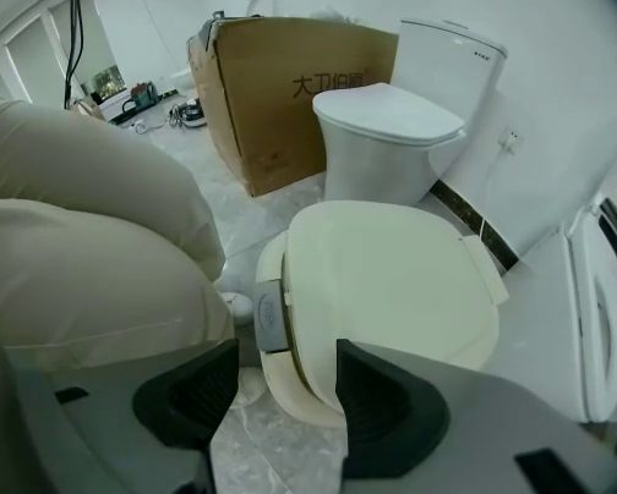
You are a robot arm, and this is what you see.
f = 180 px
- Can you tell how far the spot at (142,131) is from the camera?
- 128.6 cm
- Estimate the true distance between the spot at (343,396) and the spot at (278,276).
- 11.2 cm
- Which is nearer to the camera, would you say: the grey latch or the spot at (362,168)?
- the grey latch
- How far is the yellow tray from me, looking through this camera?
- not in view
